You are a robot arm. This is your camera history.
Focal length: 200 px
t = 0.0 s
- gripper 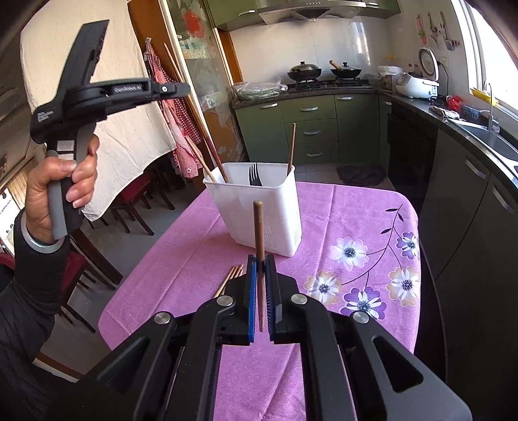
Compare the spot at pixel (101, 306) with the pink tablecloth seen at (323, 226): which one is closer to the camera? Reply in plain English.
the pink tablecloth seen at (323, 226)

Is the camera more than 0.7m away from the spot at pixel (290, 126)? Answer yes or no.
yes

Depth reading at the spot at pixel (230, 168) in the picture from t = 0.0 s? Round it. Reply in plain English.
The depth is 0.34m.

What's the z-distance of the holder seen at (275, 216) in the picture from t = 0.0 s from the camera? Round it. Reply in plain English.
It's 0.29m away.

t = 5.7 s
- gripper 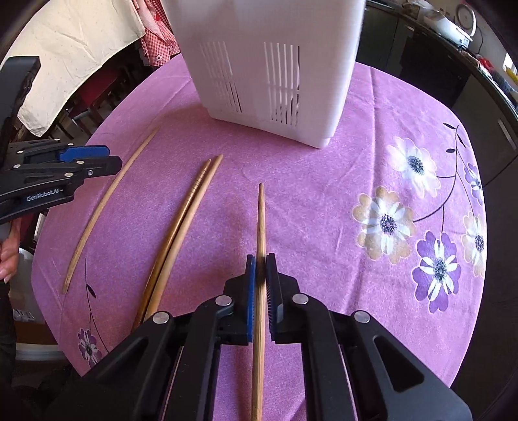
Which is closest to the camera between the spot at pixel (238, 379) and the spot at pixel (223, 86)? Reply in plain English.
The nearer one is the spot at pixel (238, 379).

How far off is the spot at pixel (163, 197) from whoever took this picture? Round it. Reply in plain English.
0.17m, roughly.

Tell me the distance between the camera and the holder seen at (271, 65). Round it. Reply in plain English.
0.11m.

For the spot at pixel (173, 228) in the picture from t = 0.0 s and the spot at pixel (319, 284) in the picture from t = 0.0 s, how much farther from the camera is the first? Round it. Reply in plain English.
0.22m farther.

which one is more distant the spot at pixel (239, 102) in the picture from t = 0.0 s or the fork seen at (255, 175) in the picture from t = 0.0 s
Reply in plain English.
Looks like the spot at pixel (239, 102) in the picture from t = 0.0 s.

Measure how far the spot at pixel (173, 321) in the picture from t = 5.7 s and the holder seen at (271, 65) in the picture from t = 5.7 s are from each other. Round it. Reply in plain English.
Roughly 0.15m.

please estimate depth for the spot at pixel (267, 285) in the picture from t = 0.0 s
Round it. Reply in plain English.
Its depth is about 0.09m.

